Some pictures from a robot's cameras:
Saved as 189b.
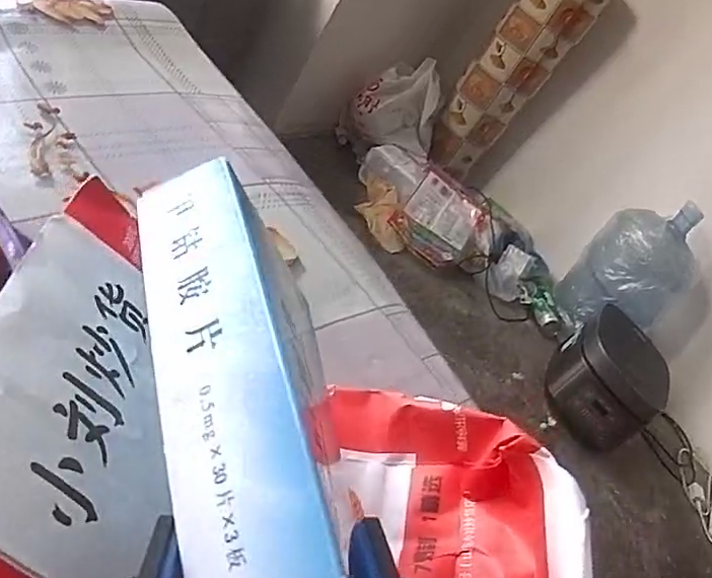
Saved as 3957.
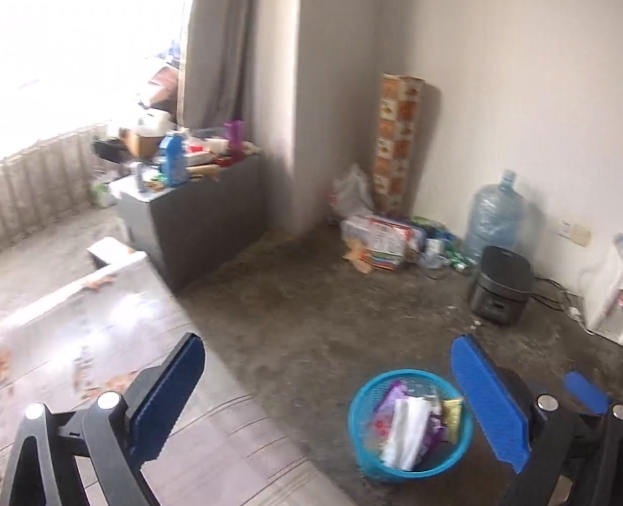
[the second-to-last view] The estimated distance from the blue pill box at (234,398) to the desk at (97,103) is 0.29 meters.
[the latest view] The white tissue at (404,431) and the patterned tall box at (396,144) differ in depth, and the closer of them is the white tissue.
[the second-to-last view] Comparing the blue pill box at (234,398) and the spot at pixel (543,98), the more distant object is the spot at pixel (543,98).
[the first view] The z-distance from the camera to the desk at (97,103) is 0.34 meters.
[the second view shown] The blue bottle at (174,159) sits 0.92 meters from the camera.
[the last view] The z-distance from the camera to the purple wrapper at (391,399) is 0.56 meters.
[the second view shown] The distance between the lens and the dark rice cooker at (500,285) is 0.89 meters.
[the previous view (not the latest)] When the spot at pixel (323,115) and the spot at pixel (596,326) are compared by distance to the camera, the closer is the spot at pixel (596,326).
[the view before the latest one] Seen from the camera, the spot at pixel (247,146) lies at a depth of 0.38 meters.
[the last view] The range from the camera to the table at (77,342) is 0.31 meters.
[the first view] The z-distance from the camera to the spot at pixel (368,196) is 1.45 meters.
